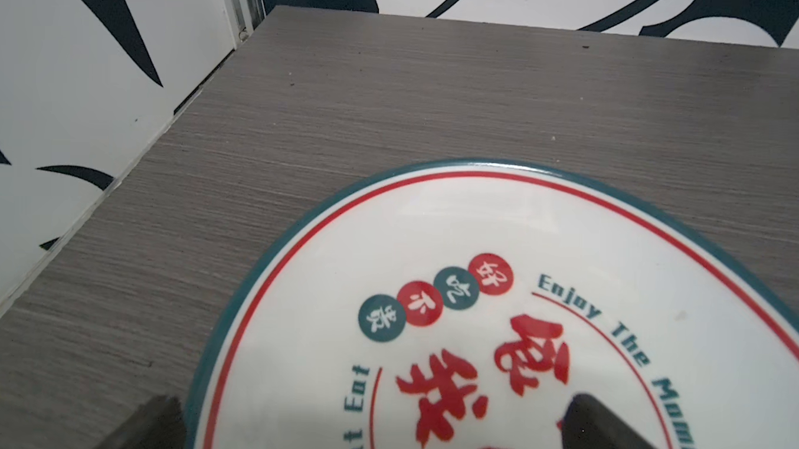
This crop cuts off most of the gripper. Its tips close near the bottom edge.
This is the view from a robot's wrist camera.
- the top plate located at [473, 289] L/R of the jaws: right
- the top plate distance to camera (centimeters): 16
